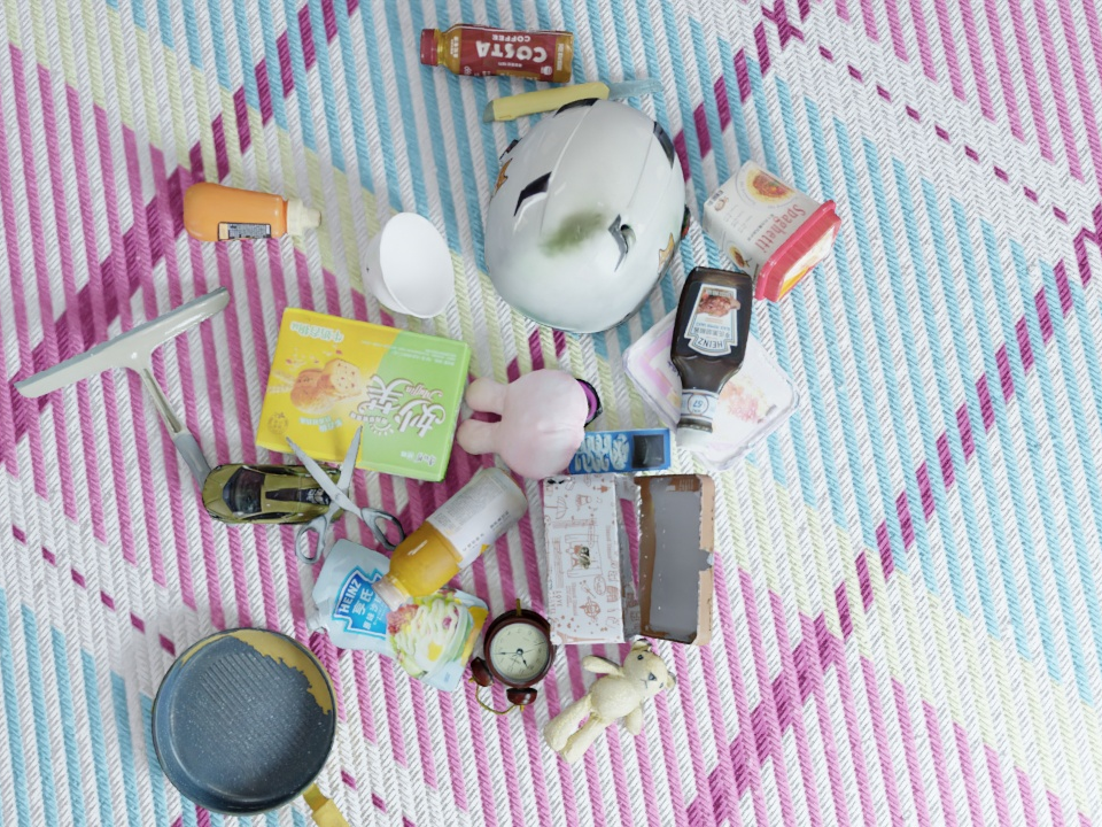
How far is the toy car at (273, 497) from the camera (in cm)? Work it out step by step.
Edges: (200, 497), (331, 499)
Physical size: about 14.3 cm
Size in the image = sqrt((331 - 200)^2 + (499 - 497)^2) = 131 px
Focal length: about 1050 px
Distance from the camera = focal length * physical size / size in the image = 1050 * 14.3 / 131 = 114.6 cm
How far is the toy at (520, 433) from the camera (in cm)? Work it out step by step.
Edges: (459, 425), (586, 424)
Physical size: about 13.9 cm
Size in the image = sqrt((586 - 459)^2 + (425 - 424)^2) = 127 px
Distance from the camera = focal length * physical size / size in the image = 1050 * 13.9 / 127 = 114.9 cm
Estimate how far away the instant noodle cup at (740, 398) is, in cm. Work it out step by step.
Edges: (660, 320), (764, 438)
Physical size: about 17.6 cm
Size in the image = sqrt((764 - 660)^2 + (438 - 320)^2) = 157 px
Distance from the camera = focal length * physical size / size in the image = 1050 * 17.6 / 157 = 117.7 cm
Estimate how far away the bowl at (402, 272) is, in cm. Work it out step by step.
Edges: (409, 212), (409, 316)
Physical size: about 11.6 cm
Size in the image = 316 - 212 = 104 px
Distance from the camera = focal length * physical size / size in the image = 1050 * 11.6 / 104 = 117.1 cm
